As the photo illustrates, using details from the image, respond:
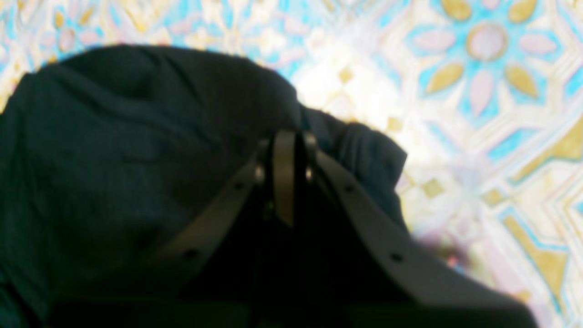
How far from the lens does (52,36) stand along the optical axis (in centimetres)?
17.2

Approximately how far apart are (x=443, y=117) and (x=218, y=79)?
4.25 inches

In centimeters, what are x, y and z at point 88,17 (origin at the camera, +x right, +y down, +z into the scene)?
(-13.6, -9.8, 16.4)

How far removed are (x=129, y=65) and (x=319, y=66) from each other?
0.343ft

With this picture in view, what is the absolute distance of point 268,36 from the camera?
5.24 inches

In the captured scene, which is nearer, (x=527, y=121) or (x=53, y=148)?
(x=527, y=121)

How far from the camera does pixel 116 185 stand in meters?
0.14

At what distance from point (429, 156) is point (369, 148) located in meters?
0.03

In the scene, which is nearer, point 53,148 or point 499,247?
point 499,247

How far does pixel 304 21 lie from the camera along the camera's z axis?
0.13 metres

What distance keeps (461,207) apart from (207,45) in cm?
15.1

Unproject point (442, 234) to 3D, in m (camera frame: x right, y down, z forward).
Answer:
(0.067, 0.031, 0.109)

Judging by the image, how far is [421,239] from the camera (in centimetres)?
11.1

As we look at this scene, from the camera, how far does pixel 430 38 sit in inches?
4.51

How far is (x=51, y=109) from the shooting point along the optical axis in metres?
0.14

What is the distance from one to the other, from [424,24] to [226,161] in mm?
114

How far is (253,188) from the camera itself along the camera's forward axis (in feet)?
0.28

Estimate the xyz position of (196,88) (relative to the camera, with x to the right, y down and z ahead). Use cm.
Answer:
(-4.9, -3.9, 12.8)

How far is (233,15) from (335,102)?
0.08 meters

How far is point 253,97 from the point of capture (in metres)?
0.12
